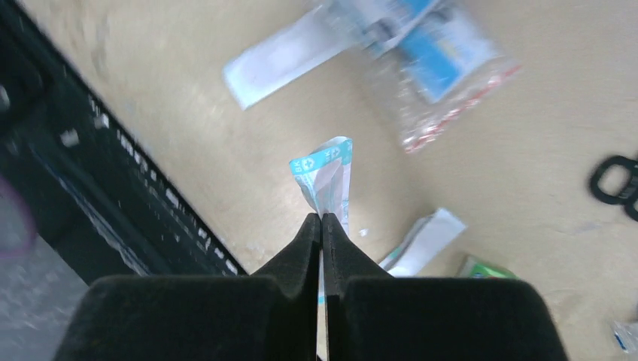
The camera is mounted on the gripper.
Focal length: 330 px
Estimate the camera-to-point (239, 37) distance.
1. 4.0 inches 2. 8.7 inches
2
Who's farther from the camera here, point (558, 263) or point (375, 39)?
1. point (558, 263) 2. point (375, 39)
1
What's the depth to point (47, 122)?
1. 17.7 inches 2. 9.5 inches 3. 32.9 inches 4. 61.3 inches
2
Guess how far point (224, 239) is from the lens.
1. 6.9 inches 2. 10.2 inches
2
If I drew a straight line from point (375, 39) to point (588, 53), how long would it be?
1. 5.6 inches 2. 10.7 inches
1
